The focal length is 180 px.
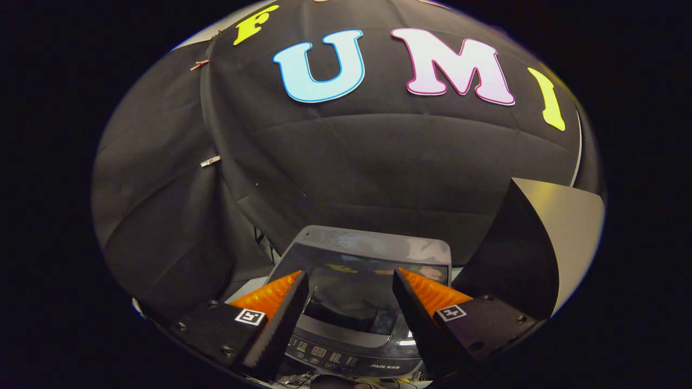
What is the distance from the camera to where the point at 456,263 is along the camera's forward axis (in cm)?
76.4

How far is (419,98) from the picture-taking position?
0.39 metres

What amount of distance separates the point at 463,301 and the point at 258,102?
79.2 cm

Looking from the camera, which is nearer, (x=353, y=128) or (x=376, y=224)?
(x=353, y=128)

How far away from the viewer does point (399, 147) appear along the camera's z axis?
0.50m

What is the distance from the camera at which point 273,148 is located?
2.053 ft

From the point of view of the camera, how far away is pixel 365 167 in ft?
1.90

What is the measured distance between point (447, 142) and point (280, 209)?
796 mm

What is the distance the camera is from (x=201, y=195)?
63.8 centimetres

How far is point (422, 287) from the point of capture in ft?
0.35

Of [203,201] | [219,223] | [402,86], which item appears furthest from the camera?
[219,223]

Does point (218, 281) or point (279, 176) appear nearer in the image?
point (279, 176)

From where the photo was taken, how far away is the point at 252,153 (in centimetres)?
66.8

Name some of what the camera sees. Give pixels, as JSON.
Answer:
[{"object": "pale board", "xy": [573, 227]}]

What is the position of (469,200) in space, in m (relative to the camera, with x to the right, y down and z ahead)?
(0.418, -0.006, 0.527)

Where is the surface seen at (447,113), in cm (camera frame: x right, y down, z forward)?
(27.3, -28.5, 38.6)

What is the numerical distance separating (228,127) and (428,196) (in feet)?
3.01

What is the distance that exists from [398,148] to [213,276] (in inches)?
50.43
